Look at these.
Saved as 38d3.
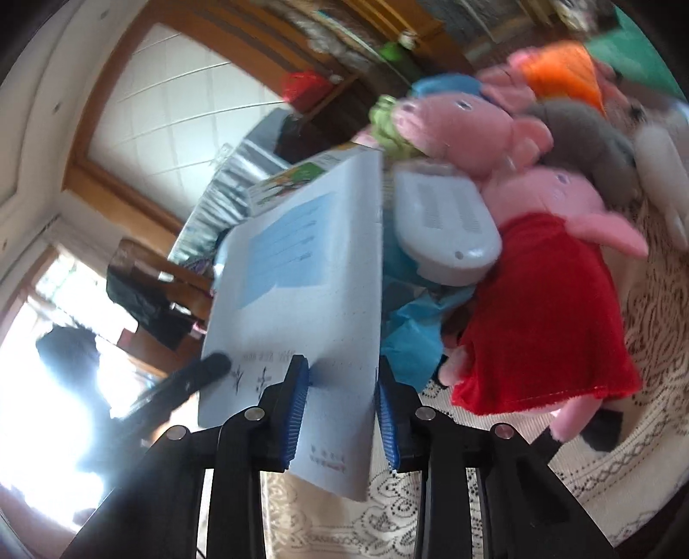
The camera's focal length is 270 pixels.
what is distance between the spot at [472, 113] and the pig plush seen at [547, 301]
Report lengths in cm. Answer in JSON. {"value_cm": 15.1}
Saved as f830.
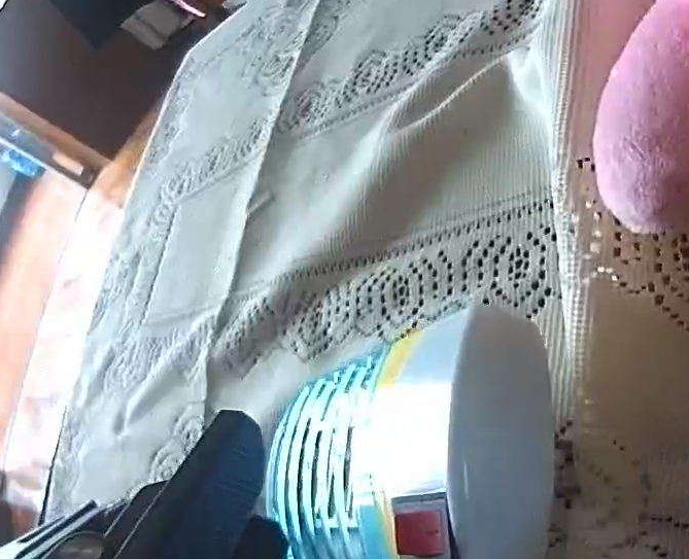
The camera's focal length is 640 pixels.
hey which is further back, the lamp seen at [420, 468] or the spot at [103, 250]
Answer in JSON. {"value": "spot at [103, 250]"}
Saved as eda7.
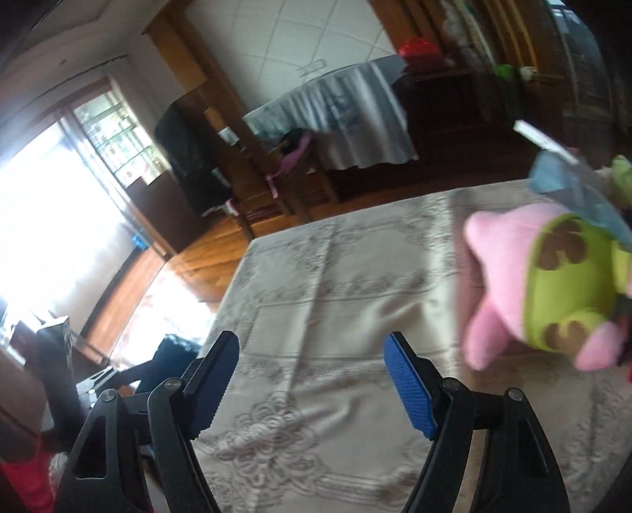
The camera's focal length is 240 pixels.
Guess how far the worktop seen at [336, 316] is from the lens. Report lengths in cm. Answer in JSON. {"value_cm": 33.8}
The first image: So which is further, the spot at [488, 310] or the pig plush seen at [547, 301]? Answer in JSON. {"value": "spot at [488, 310]"}
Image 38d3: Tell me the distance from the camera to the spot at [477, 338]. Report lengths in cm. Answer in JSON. {"value_cm": 11.4}
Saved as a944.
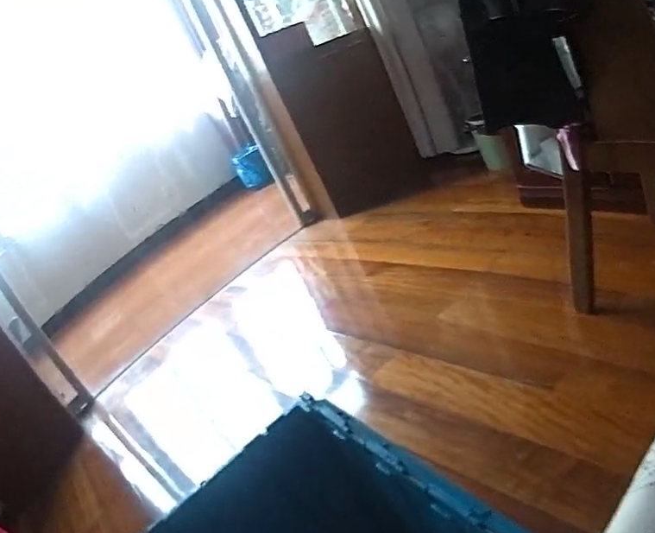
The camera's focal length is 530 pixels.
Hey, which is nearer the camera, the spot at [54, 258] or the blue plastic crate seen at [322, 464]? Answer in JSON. {"value": "blue plastic crate seen at [322, 464]"}
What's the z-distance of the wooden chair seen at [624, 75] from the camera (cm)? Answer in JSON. {"value_cm": 79.1}
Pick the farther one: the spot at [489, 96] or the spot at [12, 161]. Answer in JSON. {"value": "spot at [12, 161]"}
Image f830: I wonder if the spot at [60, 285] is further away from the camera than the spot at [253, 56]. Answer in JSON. {"value": true}
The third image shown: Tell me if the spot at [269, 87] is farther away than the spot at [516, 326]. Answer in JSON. {"value": true}
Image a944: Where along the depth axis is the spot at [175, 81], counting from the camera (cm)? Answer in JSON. {"value_cm": 385.7}
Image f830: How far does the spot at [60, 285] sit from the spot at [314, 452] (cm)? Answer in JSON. {"value_cm": 257.8}
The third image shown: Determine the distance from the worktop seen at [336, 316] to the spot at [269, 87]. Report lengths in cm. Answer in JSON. {"value_cm": 228.5}
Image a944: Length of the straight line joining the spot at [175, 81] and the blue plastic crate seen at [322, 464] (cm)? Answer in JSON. {"value_cm": 375.9}
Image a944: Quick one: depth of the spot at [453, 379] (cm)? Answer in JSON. {"value_cm": 110.0}
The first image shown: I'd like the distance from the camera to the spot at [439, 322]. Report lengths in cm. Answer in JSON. {"value_cm": 13.1}
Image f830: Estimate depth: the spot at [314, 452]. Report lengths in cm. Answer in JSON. {"value_cm": 15.4}
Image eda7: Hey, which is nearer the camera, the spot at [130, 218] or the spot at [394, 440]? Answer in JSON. {"value": "spot at [394, 440]"}
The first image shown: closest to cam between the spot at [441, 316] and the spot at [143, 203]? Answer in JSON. {"value": "spot at [441, 316]"}
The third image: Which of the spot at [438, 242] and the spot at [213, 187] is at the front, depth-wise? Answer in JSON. {"value": "spot at [438, 242]"}
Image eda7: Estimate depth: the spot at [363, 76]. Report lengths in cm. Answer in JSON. {"value_cm": 82.3}
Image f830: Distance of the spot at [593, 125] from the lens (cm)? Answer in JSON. {"value_cm": 15.7}
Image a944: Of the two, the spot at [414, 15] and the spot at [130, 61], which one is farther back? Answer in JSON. {"value": "spot at [130, 61]"}
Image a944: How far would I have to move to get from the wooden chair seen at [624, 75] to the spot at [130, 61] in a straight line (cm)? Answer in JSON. {"value_cm": 365.3}
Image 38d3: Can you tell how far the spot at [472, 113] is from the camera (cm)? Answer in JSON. {"value_cm": 14.6}
